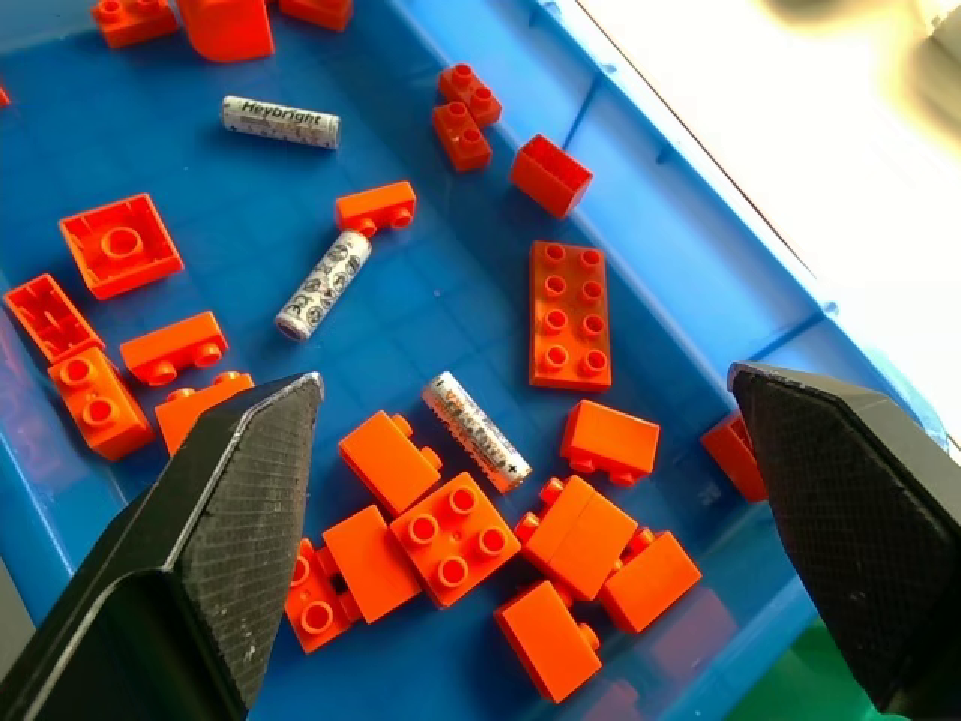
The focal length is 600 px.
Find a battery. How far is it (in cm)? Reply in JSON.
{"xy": [458, 412], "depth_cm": 19.0}
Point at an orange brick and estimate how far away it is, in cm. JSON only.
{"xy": [455, 536], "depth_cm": 17.1}
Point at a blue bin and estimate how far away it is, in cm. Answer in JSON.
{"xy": [101, 126], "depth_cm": 22.6}
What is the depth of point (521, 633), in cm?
16.5
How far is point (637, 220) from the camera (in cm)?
22.3
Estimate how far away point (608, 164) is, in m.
0.221
